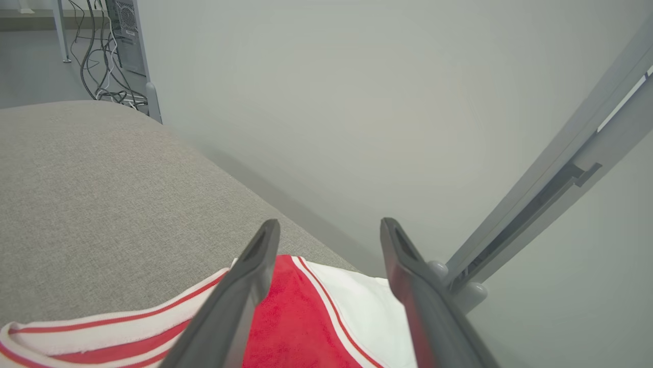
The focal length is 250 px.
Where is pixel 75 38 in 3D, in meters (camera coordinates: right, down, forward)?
(-1.587, -1.045, 1.500)

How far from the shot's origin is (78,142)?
0.31 meters

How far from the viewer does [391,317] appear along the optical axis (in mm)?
218

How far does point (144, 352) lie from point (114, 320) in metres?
0.03

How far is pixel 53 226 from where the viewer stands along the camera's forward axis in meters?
0.21

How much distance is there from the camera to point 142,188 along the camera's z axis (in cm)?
27.0

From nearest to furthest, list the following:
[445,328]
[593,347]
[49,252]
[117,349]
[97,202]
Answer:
1. [445,328]
2. [117,349]
3. [49,252]
4. [97,202]
5. [593,347]

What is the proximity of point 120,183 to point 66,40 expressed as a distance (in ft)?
6.77

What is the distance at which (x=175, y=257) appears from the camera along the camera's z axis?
214 mm

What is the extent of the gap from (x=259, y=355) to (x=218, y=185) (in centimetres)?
20.6

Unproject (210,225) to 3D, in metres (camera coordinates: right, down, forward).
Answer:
(-0.116, 0.021, 0.253)

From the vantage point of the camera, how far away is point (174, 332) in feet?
0.55

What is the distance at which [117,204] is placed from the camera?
244 millimetres

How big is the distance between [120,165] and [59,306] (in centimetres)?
18.3

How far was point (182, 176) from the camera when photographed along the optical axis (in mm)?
303

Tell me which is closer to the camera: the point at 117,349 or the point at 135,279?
the point at 117,349

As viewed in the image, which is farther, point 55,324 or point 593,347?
point 593,347

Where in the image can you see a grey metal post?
(561, 188)
